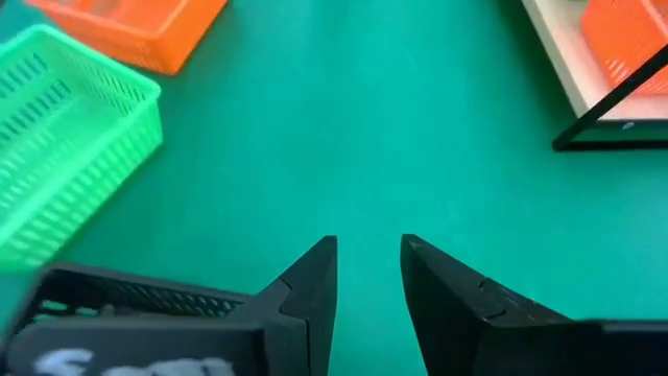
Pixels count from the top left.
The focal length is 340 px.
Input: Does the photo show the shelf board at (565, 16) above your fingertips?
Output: Yes
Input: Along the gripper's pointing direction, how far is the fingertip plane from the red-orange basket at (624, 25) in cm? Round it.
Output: 19 centimetres
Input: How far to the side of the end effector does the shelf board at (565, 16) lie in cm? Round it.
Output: Right by 21 centimetres
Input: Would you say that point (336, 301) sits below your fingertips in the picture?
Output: Yes
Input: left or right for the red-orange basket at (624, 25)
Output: Right
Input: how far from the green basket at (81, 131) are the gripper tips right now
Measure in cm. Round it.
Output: 28 centimetres
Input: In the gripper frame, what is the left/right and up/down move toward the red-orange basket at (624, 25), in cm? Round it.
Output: Right by 21 centimetres / up by 8 centimetres
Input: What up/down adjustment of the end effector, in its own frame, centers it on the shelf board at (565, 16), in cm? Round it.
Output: Up by 10 centimetres
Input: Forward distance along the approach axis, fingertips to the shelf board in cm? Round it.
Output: 26 centimetres
